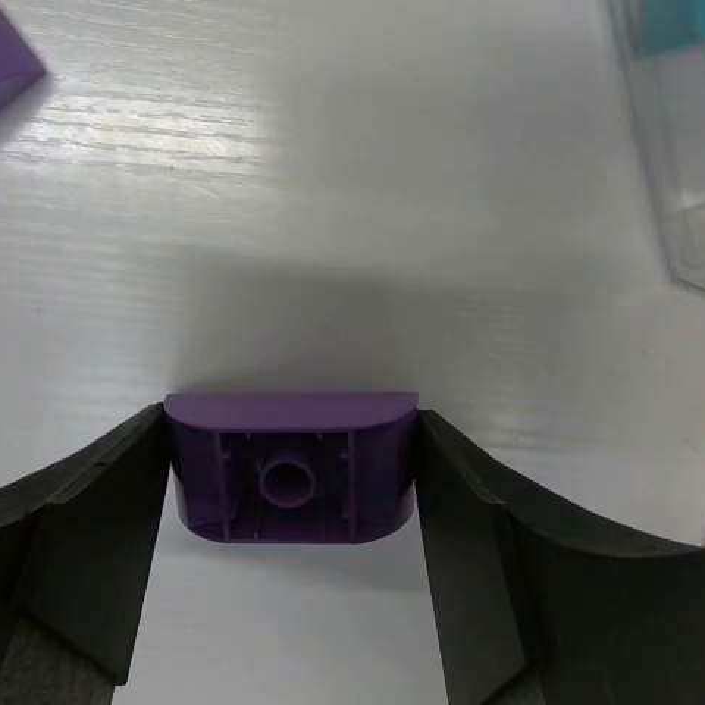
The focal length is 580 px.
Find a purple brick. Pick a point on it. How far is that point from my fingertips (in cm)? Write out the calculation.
Where the fingertips would meet: at (291, 422), depth ~ 14.9 cm
Purple brick: at (273, 469), depth ~ 13.4 cm
Ahead = object depth - fingertip depth = 13.4 - 14.9 = -1.5 cm
Right of the fingertips ~ -0.3 cm
Down from the fingertips ~ 0.9 cm
Straight-line distance = sqrt(ahead**2 + right**2 + down**2) = sqrt((-1.5)**2 + (-0.3)**2 + 0.9**2) = 1.8 cm
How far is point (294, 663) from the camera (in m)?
0.19
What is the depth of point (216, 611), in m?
0.18
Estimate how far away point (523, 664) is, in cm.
6.9
